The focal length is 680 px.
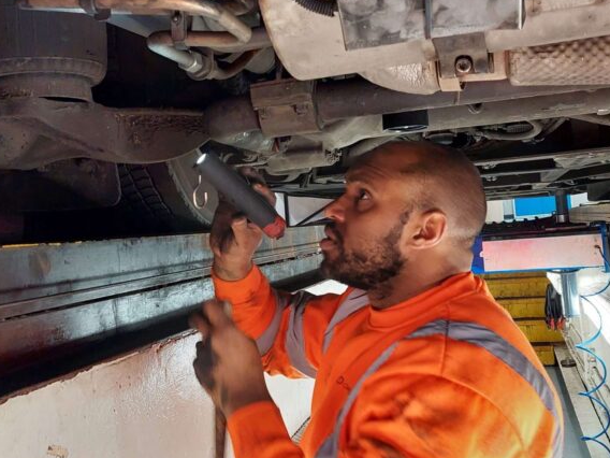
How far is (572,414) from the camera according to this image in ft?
25.3

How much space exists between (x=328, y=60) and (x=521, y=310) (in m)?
8.93

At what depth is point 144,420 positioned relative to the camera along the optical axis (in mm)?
1539

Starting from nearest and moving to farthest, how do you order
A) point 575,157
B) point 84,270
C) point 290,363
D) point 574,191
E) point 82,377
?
point 82,377 → point 84,270 → point 290,363 → point 575,157 → point 574,191

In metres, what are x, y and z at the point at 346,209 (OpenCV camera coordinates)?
(0.09, -0.04, 1.54)

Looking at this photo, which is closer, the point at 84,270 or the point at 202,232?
the point at 84,270

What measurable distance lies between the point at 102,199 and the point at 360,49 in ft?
3.85

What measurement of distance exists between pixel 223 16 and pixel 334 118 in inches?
25.8

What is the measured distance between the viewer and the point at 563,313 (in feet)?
20.6

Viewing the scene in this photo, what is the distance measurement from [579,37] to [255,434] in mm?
831

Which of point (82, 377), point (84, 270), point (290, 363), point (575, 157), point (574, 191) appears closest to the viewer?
point (82, 377)

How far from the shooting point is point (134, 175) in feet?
7.05

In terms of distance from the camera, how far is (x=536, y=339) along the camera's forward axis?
31.4ft

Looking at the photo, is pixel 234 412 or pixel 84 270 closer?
pixel 234 412

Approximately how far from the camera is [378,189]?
1509 millimetres

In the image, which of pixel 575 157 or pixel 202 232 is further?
pixel 575 157

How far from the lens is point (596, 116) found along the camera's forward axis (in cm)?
253

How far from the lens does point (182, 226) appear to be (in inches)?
89.2

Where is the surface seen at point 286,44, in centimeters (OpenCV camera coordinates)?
(-3, -30, 112)

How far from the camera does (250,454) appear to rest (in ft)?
4.00

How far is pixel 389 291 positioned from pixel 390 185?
229 millimetres

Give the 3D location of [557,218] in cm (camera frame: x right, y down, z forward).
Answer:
(231, -9, 670)

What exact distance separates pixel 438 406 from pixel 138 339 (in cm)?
82
